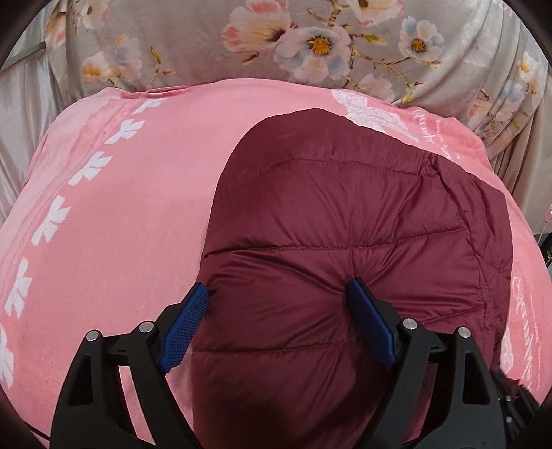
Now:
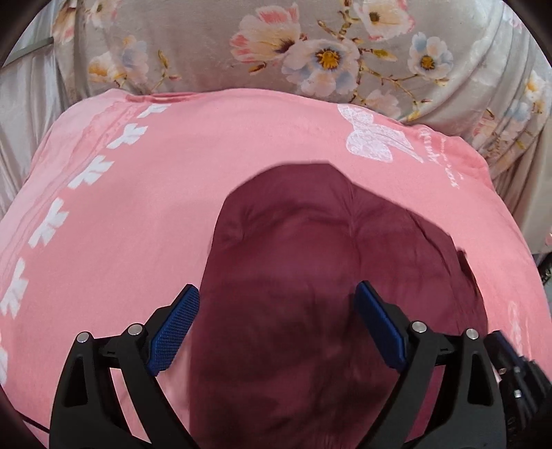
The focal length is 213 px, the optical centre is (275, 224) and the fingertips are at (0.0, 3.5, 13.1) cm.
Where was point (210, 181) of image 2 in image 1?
[208, 168]
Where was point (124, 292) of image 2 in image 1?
[126, 286]
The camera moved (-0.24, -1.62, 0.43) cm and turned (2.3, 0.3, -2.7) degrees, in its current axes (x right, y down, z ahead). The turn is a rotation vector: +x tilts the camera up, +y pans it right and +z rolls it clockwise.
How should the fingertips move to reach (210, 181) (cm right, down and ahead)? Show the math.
Match in image 1: (208, 168)
Lens distortion: small
Without the rotation = (208, 168) rotated by (-2.3, -0.3, 2.7) degrees = (210, 174)
Disparity in y = 174 - 181 = -7 px, too small to triangulate
Depth by eye ≈ 30.5 cm
Right of the camera ≈ -9.9 cm
Down from the camera ≈ -6.4 cm
Offset = (right, down, depth) - fingertips = (-9.9, -6.4, 30.5) - (0.0, 3.5, 13.1) = (-9.9, -9.9, 17.4) cm
Between the fingers? no
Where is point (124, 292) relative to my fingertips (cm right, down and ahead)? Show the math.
Match in image 1: (126, 286)
Lens distortion: too large to triangulate
Depth by eye ≈ 17.2 cm
Right of the camera ≈ -15.8 cm
Down from the camera ≈ 7.1 cm
Offset = (right, down, depth) - fingertips = (-15.8, 7.1, 17.2) - (0.0, 3.5, 13.1) = (-15.8, 3.6, 4.1) cm
Between the fingers? no
